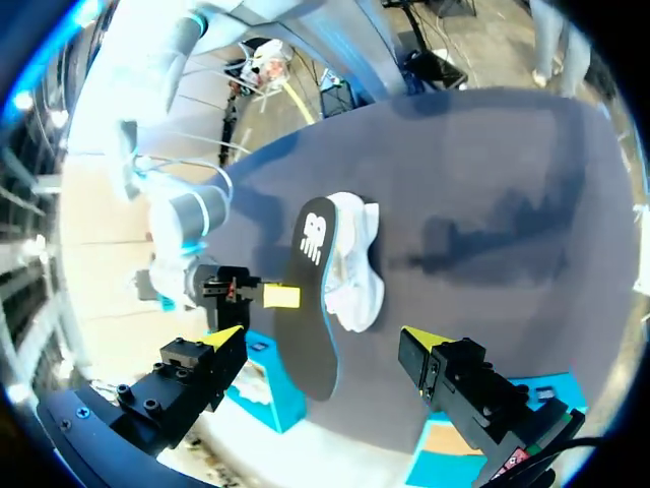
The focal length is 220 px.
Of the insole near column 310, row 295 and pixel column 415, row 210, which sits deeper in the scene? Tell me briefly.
The more distant is pixel column 415, row 210.
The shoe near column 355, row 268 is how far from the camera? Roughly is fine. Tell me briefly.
Around 38 cm.
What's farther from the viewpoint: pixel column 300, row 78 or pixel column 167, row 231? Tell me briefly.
Pixel column 300, row 78 is further.
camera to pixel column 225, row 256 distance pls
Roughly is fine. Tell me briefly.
It's roughly 80 cm from the lens.
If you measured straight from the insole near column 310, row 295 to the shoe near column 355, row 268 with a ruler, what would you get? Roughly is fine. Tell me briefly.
Around 17 cm, point to point.
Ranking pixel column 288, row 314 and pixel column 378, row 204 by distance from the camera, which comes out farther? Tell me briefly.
Pixel column 378, row 204 is the farther one.
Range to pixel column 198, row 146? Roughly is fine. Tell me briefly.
187 cm or so.
